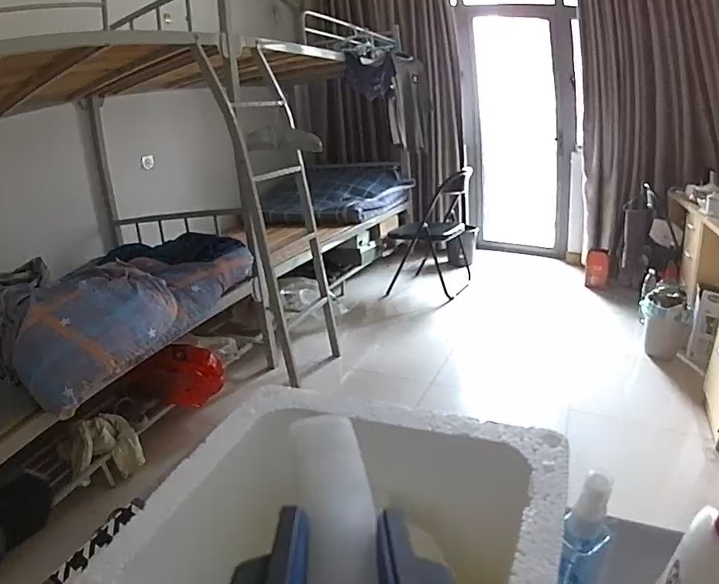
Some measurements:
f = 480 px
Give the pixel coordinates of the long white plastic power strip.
I don't see any long white plastic power strip in this image.
nearer the camera? the spot at column 235, row 104 or the spot at column 277, row 451
The spot at column 277, row 451 sits closer.
